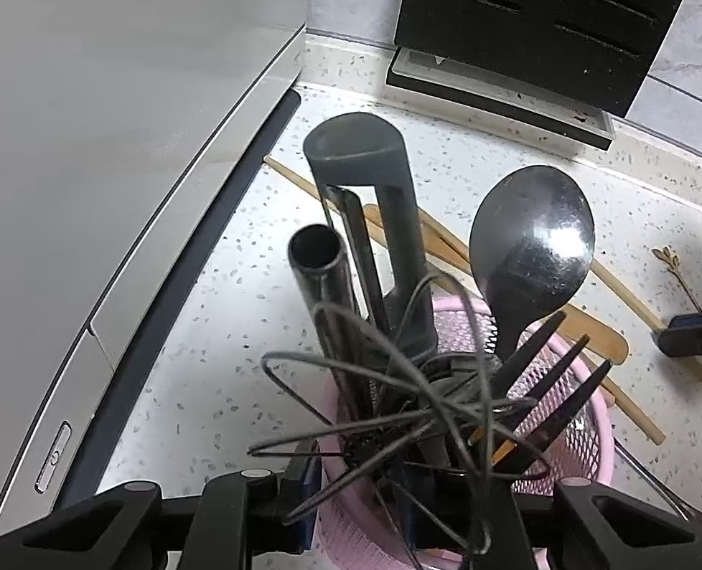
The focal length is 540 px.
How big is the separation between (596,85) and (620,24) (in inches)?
1.86

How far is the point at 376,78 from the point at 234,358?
24.6 cm

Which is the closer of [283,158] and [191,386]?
[191,386]

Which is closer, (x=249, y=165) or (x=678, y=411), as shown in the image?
(x=678, y=411)

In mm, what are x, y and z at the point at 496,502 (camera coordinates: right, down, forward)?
(25, 37, 84)

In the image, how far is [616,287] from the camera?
1.029ft

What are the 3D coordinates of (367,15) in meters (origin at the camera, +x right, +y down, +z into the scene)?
(0.011, -0.200, 0.361)

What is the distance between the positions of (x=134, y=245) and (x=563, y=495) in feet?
0.61

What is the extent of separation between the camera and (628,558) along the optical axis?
60 millimetres

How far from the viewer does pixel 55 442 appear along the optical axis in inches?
6.77

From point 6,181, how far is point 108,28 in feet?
0.19

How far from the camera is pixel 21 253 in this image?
13.2 centimetres

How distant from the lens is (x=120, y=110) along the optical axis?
165 millimetres

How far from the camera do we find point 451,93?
0.34 meters

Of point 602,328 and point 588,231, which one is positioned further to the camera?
point 602,328

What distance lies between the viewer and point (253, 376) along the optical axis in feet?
0.81

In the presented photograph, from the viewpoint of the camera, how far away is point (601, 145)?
0.33 metres

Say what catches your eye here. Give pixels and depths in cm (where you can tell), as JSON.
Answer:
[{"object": "large dark spoon", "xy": [534, 246], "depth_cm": 15.6}, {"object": "speckled counter", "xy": [229, 289], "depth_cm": 27.8}, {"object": "black fork", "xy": [552, 378]}, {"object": "wire whisk", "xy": [394, 396]}, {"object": "pink mesh basket", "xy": [591, 439]}]
